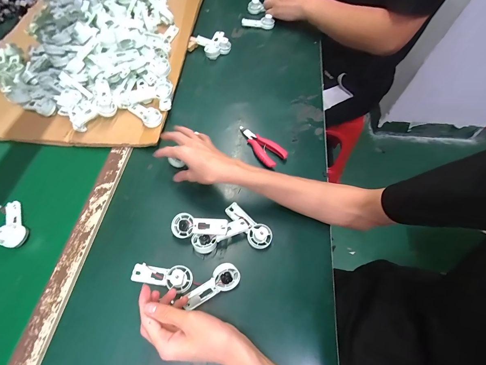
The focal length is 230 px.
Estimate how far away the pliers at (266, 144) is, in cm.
48.4
